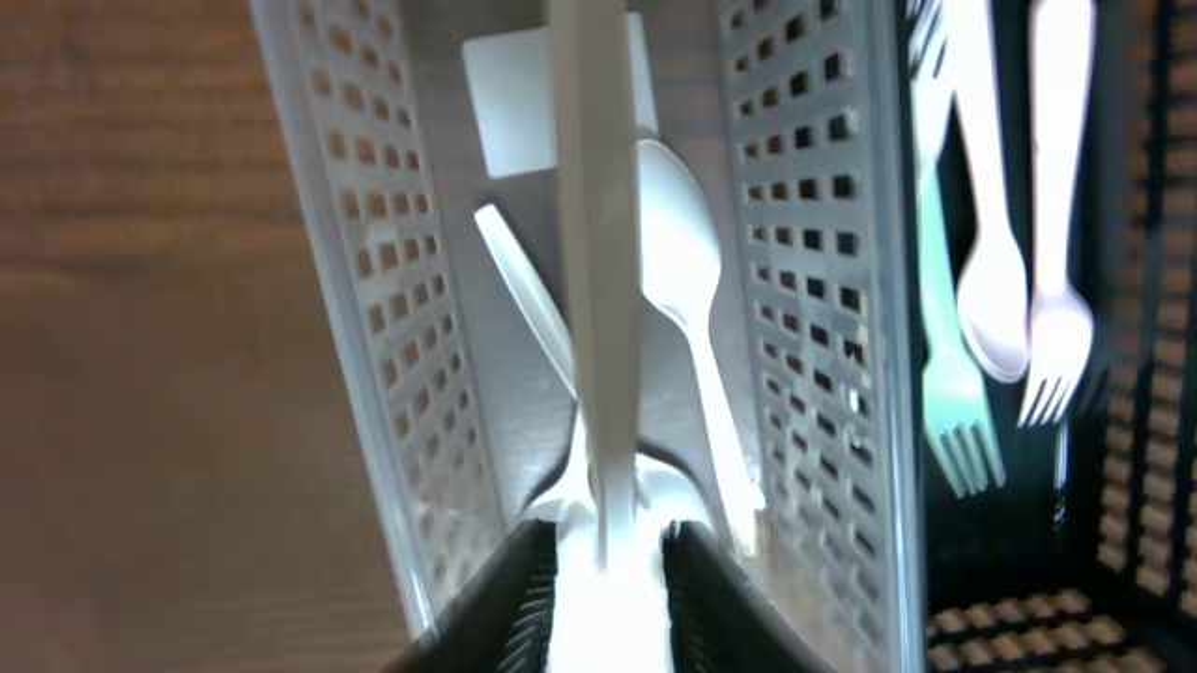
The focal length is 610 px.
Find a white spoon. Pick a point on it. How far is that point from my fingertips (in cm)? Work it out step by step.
Where the fingertips would meet: at (595, 551), depth ≈ 9.5 cm
White spoon: at (679, 240), depth ≈ 20.7 cm
Forward = object depth − fingertip depth = 20.7 − 9.5 = 11.2 cm
Right of the fingertips ≈ 2.7 cm
Down from the fingertips ≈ -6.7 cm
Straight-line distance = √(forward² + right² + down²) = √(11.2² + 2.7² + (-6.7)²) = 13.3 cm
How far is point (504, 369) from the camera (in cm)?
22.4
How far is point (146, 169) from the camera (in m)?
0.204
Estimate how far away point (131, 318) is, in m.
0.214
